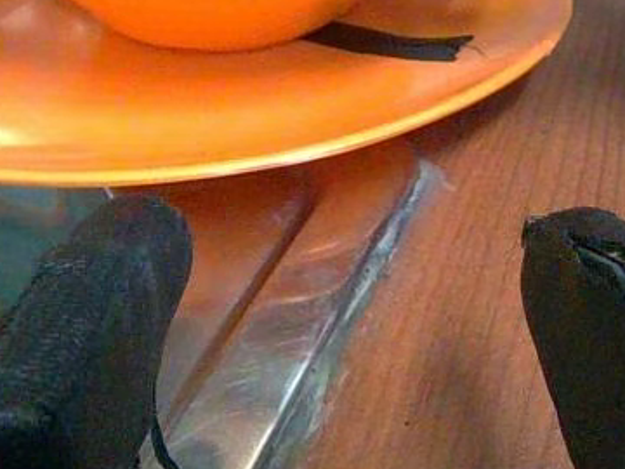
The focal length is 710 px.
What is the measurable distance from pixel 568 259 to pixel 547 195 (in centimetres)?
9.6

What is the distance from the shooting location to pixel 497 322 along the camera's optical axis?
0.15 m

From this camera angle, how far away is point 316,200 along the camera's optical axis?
17.7 cm

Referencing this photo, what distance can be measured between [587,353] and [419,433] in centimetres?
5.8

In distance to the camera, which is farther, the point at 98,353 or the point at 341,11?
the point at 341,11

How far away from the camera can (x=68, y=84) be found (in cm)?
20.1

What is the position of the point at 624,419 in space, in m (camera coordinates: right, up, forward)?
(0.032, -0.019, 0.076)

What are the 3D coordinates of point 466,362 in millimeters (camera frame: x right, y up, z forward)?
(31, -26, 146)

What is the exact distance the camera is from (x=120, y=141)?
180mm

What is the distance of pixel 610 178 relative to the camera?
0.605 ft

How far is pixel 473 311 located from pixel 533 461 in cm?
3.5

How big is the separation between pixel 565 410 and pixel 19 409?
0.07 m

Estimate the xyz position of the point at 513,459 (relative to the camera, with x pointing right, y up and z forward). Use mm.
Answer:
(36, -40, 131)

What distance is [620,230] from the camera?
0.09 meters

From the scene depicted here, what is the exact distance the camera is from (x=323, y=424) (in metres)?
0.14

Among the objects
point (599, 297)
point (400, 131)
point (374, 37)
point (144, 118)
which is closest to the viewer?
point (599, 297)

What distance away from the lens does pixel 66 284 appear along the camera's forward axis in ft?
0.24

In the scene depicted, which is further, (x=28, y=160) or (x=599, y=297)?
(x=28, y=160)

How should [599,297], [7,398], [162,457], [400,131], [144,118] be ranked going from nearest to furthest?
1. [7,398]
2. [599,297]
3. [162,457]
4. [400,131]
5. [144,118]

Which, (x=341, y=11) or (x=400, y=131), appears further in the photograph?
(x=341, y=11)

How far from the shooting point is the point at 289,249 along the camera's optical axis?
0.546ft

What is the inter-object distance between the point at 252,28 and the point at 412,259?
82 mm
